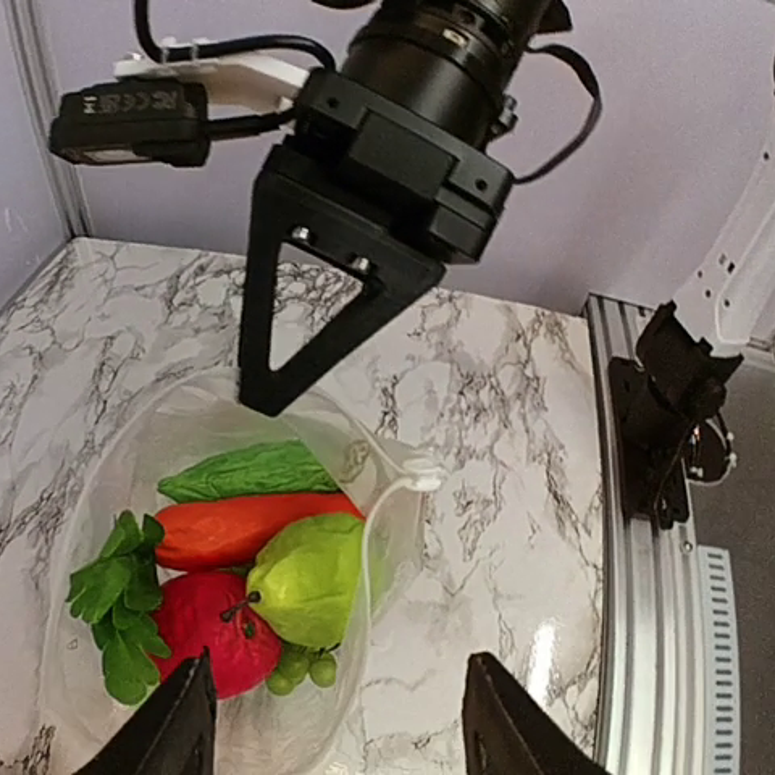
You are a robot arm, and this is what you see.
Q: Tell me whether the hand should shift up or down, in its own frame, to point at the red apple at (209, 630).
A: down
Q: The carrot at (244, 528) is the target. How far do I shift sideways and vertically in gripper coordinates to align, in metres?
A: 0.050 metres left, then 0.098 metres down
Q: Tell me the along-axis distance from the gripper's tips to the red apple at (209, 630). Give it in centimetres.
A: 11.3 centimetres
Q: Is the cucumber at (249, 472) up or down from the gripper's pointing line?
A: down
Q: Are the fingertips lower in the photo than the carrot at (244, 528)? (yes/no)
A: yes
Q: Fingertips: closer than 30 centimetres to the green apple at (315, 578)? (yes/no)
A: yes
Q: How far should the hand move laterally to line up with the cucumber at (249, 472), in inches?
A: 2.1 inches left
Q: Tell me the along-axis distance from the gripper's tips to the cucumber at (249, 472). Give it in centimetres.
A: 21.6 centimetres
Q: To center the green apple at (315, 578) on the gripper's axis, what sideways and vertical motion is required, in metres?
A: 0.009 metres left, then 0.082 metres down
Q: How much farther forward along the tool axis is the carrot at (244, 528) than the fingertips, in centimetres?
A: 17.1 centimetres
